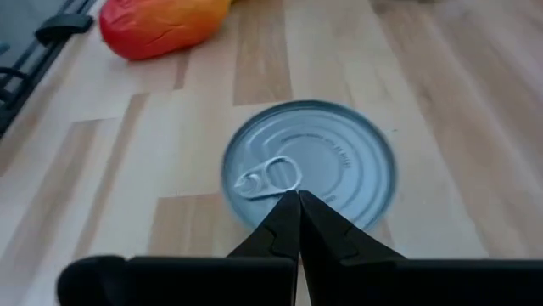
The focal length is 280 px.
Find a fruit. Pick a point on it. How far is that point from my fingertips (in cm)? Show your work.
Where the fingertips would meet: pixel (298, 201), depth ≈ 10.9 cm
Fruit: pixel (149, 28), depth ≈ 23.2 cm
Forward = object depth - fingertip depth = 23.2 - 10.9 = 12.3 cm
Right of the fingertips ≈ -11.3 cm
Down from the fingertips ≈ -12.5 cm
Total distance = √(forward² + right² + down²) = √(12.3² + (-11.3)² + (-12.5)²) = 20.9 cm
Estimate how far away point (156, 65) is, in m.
0.253
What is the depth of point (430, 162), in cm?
16.7
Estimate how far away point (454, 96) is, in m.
0.195
